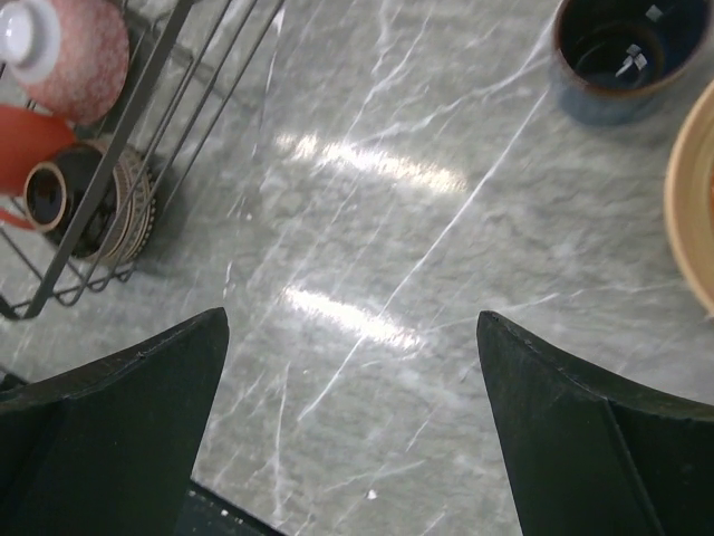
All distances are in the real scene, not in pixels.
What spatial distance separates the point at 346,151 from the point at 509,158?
0.120 metres

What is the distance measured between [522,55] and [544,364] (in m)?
0.256

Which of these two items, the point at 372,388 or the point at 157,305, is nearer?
the point at 372,388

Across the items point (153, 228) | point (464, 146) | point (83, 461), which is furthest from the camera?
point (153, 228)

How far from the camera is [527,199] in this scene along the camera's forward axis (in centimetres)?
28.9

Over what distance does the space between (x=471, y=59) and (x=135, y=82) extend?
315 millimetres

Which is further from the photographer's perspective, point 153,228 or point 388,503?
point 153,228

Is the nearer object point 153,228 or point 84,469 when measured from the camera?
point 84,469

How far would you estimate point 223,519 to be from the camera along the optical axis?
398mm

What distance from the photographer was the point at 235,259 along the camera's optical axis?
378mm

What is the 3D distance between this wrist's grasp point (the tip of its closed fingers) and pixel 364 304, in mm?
187

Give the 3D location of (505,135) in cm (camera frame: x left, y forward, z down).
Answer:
(-9.4, 29.2, -8.7)

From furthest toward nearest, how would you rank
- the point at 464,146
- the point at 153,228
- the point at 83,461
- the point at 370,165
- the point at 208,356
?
1. the point at 153,228
2. the point at 370,165
3. the point at 464,146
4. the point at 208,356
5. the point at 83,461

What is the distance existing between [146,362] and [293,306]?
262 millimetres

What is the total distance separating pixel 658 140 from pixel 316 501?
361 millimetres

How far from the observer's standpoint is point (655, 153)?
0.855 ft

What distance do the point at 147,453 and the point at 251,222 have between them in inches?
11.33

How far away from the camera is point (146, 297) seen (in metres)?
0.421

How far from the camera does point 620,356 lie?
10.74 inches

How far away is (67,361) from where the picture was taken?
47.0cm

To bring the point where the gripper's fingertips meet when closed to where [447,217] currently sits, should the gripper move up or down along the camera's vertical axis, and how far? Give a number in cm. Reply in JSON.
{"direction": "up", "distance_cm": 5.3}

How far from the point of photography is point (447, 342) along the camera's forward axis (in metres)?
0.313

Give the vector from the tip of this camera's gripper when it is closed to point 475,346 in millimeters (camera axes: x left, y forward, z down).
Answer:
(-83, 157, 38)

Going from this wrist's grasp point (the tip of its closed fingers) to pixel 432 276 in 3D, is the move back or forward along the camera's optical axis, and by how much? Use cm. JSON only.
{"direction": "forward", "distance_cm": 16.6}

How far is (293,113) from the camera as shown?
1.148 feet

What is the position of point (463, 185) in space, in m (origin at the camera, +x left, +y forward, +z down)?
(-0.068, 0.304, -0.055)

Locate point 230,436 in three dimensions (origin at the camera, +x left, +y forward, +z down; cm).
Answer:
(12.1, 39.1, 15.2)
